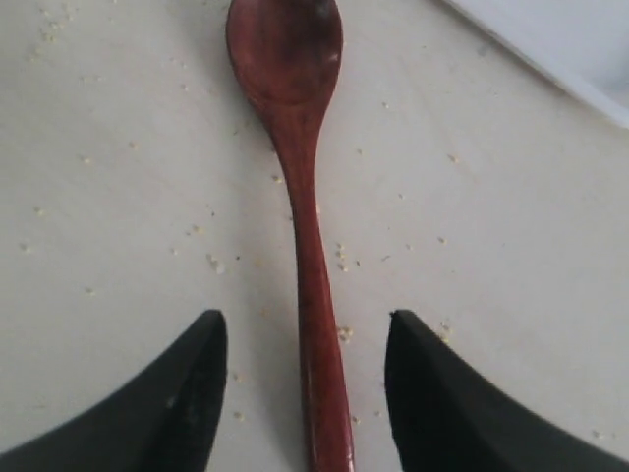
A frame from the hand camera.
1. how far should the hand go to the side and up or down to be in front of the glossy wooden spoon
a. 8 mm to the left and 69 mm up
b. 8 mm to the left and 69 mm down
a
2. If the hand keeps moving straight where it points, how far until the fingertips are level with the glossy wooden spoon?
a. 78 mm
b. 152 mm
a
